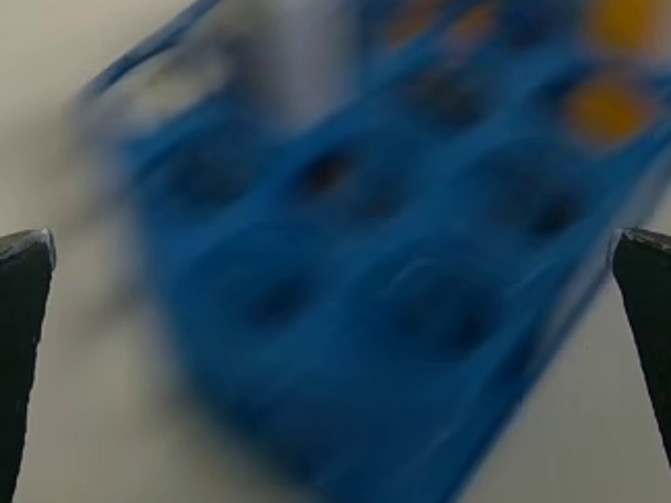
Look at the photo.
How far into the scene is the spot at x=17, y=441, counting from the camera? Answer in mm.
89
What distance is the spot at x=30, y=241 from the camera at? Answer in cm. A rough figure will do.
9
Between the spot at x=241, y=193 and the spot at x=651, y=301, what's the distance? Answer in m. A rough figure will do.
0.13
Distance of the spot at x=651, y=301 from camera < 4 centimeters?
no
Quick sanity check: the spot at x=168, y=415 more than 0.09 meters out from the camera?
yes
